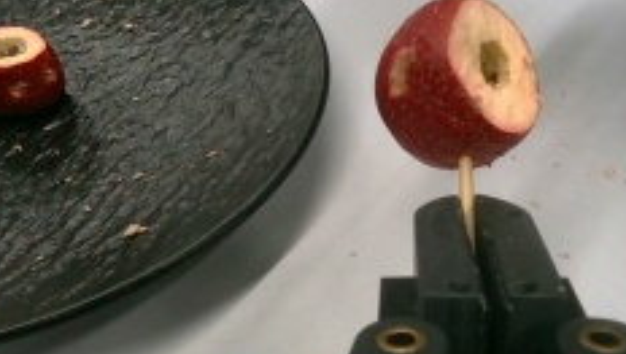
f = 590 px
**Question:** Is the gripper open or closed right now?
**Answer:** It looks closed around a thin wooden stick.

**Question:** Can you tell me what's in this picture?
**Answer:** A black gripper holds a wooden stick with a cut red fruit on its end, beside a dark textured plate with another cut red fruit and some crumbs on it.

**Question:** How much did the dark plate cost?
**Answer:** I can't tell from the photo.

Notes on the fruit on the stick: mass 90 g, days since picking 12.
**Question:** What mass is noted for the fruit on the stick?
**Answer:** The noted mass is 90 g.

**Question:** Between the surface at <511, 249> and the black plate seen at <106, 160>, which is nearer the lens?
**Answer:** the surface at <511, 249>

